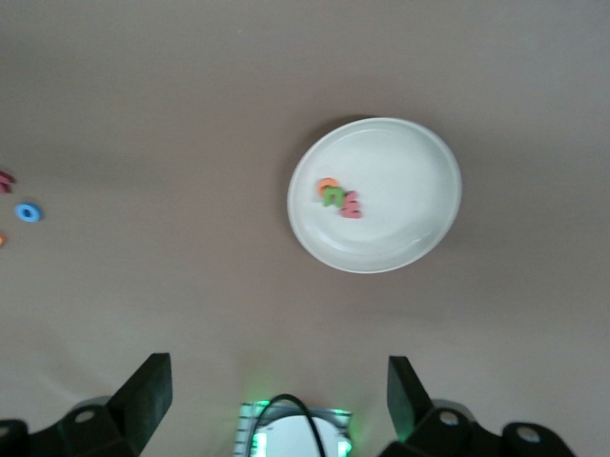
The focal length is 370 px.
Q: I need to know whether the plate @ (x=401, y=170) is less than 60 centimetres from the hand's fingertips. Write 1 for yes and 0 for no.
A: 1
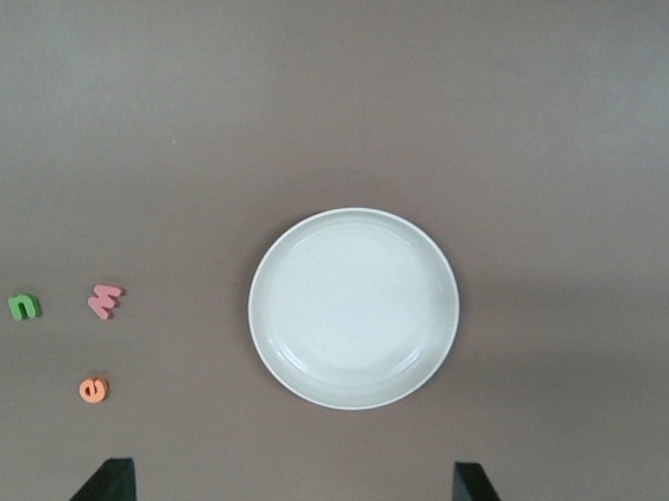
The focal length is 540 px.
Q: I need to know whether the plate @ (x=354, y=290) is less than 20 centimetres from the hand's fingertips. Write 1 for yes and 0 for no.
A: 0
